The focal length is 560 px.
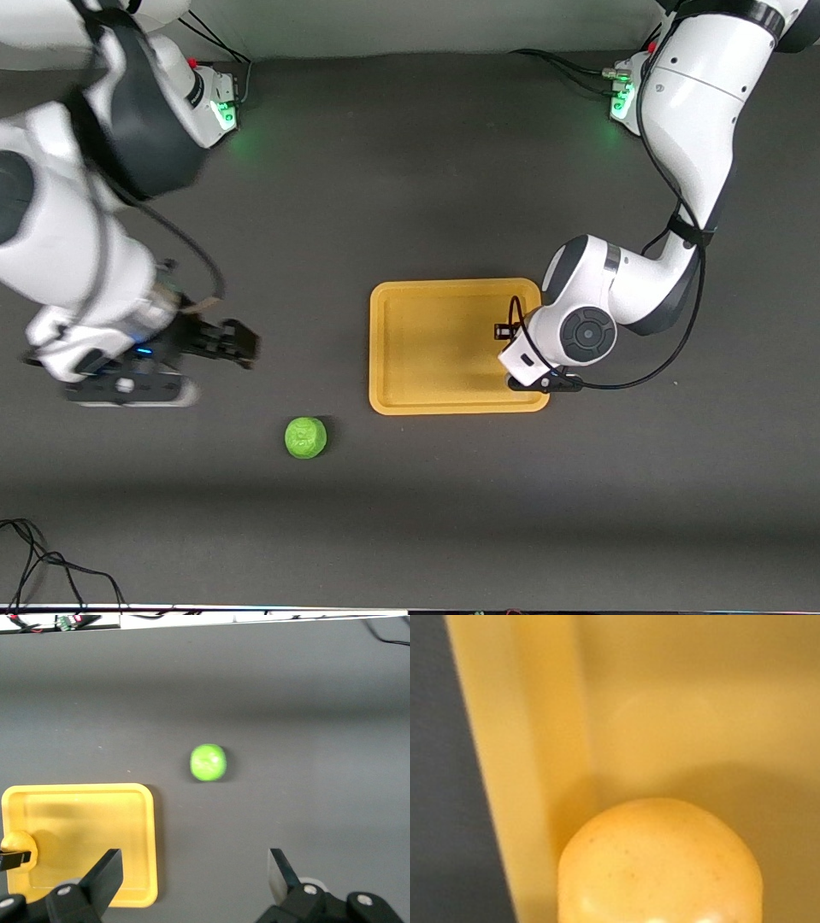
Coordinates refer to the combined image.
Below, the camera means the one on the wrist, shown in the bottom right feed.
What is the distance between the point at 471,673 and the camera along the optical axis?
0.142m

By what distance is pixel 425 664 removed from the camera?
0.546 ft

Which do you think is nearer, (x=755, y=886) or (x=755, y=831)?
(x=755, y=886)

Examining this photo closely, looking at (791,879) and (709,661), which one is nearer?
(709,661)

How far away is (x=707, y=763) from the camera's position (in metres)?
0.170

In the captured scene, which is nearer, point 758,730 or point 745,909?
point 745,909

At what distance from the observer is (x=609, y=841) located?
133 mm

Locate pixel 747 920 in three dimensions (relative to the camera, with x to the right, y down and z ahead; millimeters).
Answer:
(31, 36, 127)

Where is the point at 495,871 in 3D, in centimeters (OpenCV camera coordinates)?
(-3.9, 3.5, 19.5)

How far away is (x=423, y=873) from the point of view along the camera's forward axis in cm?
19.7

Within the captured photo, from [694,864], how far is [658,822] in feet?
0.045

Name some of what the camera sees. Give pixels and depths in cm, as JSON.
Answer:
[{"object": "potato", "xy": [659, 920], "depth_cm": 12.2}]

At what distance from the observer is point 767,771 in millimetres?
170

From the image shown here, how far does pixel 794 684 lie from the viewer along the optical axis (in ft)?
0.520

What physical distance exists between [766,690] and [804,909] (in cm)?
8.3

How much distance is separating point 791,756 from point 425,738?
0.364 feet

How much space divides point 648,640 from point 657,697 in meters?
0.017

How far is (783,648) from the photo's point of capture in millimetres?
155
